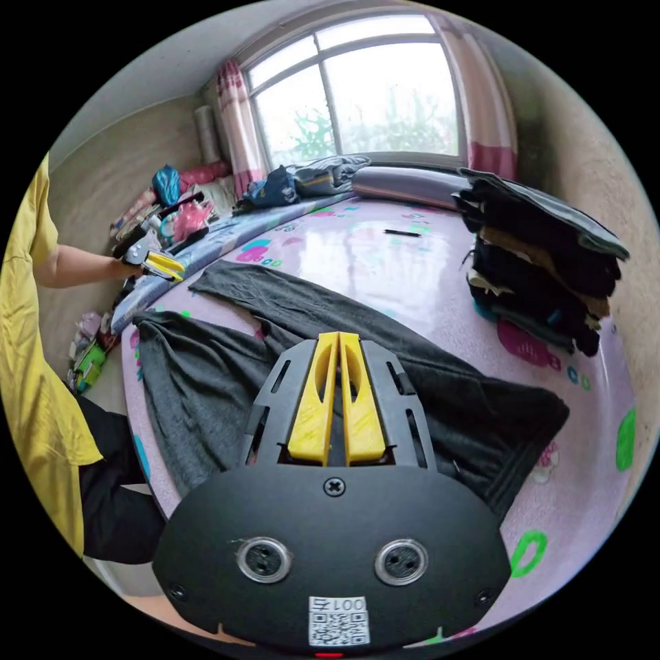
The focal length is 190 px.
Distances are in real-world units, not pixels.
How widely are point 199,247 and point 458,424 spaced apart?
49.54 inches

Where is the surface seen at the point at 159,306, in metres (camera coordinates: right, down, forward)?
(-0.695, -0.116, 0.589)

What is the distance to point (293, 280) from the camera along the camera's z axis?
20.39 inches

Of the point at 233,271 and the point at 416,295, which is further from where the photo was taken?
the point at 233,271

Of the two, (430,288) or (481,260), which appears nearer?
(481,260)

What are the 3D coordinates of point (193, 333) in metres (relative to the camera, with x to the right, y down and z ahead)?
(-0.368, -0.006, 0.436)

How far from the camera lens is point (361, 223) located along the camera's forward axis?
2.640 ft

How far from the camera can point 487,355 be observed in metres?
0.298

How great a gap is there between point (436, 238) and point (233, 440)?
85.4 cm

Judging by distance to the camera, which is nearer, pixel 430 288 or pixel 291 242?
pixel 430 288

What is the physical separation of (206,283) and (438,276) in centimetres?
77.6

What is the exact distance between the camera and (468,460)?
0.612ft

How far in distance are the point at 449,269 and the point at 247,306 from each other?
22.55 inches

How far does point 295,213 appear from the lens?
100.1cm

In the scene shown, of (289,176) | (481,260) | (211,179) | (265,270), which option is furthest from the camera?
(211,179)

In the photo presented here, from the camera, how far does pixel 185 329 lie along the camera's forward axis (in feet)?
1.485

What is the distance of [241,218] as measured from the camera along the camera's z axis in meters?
1.096

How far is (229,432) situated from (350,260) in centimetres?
54.0

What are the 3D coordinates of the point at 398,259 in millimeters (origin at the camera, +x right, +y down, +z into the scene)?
(200, -232, 542)

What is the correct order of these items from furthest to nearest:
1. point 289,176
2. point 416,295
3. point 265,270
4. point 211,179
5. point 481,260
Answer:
point 211,179
point 289,176
point 265,270
point 416,295
point 481,260

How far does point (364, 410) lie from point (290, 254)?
0.685 metres

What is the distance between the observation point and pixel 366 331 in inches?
14.29

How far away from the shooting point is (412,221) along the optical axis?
0.782 metres
